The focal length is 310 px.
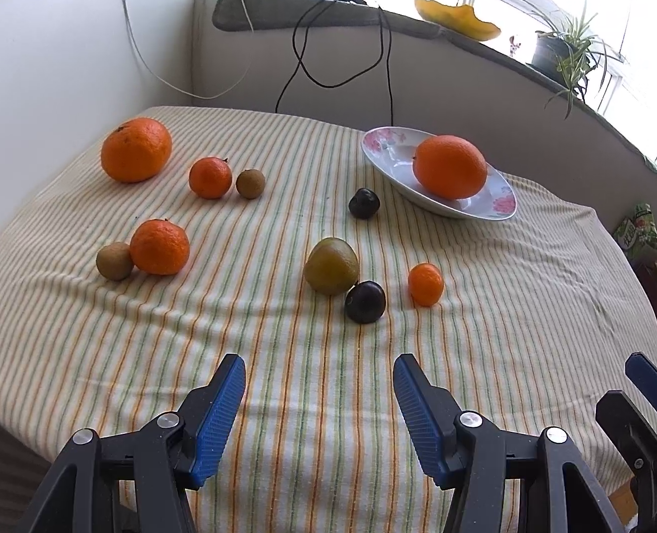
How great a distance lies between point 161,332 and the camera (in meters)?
0.151

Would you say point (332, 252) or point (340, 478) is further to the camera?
point (332, 252)

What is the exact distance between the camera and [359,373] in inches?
6.22

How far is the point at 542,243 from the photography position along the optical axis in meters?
0.299

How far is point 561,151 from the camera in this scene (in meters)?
0.525

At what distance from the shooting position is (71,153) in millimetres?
269

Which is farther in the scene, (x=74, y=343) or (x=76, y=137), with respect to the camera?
(x=76, y=137)

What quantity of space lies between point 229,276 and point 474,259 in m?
0.200

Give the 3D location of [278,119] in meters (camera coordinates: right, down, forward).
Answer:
(-0.066, -0.199, 0.381)

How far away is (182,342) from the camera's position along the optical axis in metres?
0.150

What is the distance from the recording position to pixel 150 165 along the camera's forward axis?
24.0cm

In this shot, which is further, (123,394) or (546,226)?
(546,226)

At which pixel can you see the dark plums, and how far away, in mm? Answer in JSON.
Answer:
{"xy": [364, 300], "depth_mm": 174}

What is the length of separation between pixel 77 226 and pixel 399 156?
1.103 ft

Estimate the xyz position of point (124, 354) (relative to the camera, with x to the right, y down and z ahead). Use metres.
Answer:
(-0.112, 0.047, 0.137)

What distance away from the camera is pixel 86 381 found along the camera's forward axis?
0.394ft

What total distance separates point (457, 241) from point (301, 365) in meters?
0.187

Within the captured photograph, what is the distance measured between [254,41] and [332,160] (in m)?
0.366
